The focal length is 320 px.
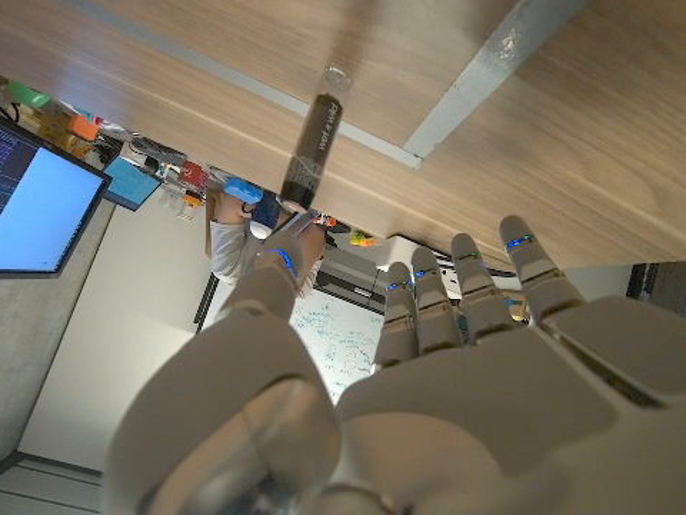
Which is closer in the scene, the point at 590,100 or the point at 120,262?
the point at 590,100

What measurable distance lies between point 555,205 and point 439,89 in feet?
0.422

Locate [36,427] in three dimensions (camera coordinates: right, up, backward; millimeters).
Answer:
(-1823, -933, -1936)

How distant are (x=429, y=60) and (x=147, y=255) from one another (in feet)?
7.627

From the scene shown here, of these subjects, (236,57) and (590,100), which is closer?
(590,100)

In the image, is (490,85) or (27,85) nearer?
(490,85)

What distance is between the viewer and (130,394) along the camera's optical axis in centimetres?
201.3

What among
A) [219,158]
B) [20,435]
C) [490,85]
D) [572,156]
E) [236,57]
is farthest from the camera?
[20,435]

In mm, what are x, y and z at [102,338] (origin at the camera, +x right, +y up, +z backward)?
(-1483, -464, -2012)

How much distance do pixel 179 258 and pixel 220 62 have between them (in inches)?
84.15

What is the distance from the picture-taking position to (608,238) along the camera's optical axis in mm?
240

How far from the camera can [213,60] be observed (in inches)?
8.88

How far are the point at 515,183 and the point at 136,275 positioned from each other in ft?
7.676

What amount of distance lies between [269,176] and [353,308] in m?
1.624

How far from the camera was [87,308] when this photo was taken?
201.3 centimetres

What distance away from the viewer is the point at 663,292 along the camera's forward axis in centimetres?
133.7

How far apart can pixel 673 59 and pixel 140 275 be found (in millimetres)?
2416

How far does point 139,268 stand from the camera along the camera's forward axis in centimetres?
207.6

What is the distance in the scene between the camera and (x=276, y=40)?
183mm

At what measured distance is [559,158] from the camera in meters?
0.180

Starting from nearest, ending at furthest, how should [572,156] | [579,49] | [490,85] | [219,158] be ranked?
[579,49], [490,85], [572,156], [219,158]

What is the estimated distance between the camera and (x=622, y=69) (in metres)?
0.120

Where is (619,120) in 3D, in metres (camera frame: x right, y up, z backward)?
(0.127, 0.057, -0.142)
